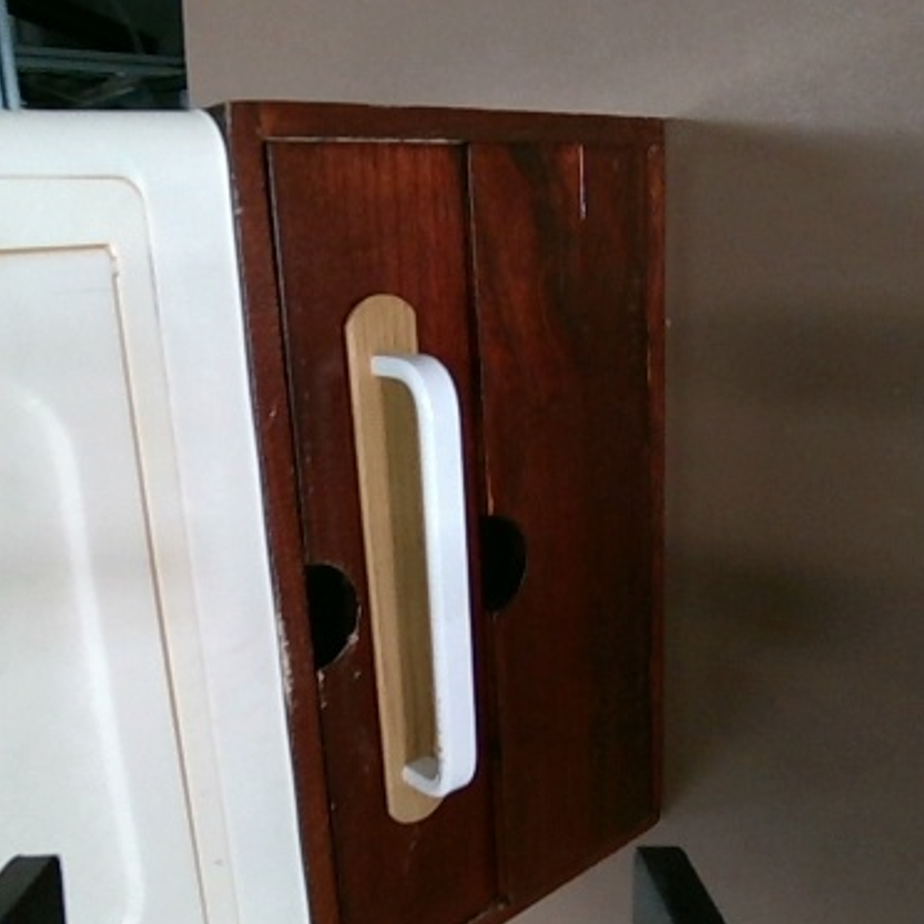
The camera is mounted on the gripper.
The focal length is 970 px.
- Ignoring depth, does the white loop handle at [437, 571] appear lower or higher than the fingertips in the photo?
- Higher.
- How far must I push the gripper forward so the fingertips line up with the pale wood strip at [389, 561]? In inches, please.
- 7.6 inches.
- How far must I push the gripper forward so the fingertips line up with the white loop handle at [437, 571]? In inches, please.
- 6.8 inches.
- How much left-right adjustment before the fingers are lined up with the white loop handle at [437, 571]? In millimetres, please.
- Right 20 millimetres.
